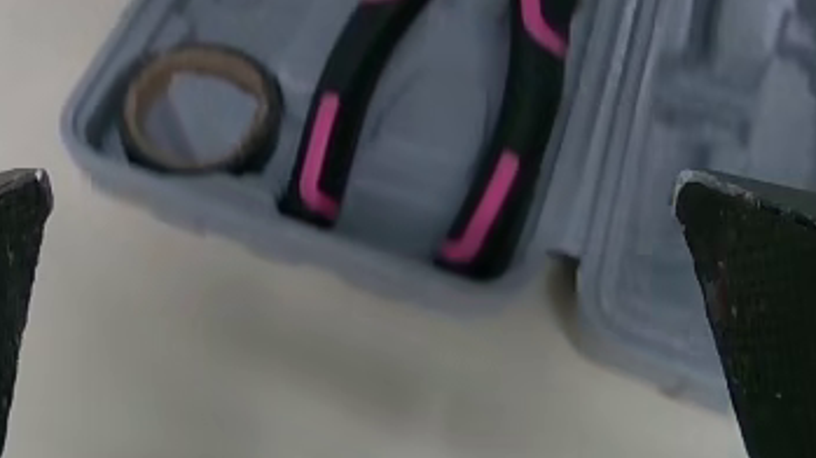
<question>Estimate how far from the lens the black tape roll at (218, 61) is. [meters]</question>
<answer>Approximately 0.244m.</answer>
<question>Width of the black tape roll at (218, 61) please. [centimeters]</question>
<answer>I'd say 4.1cm.</answer>
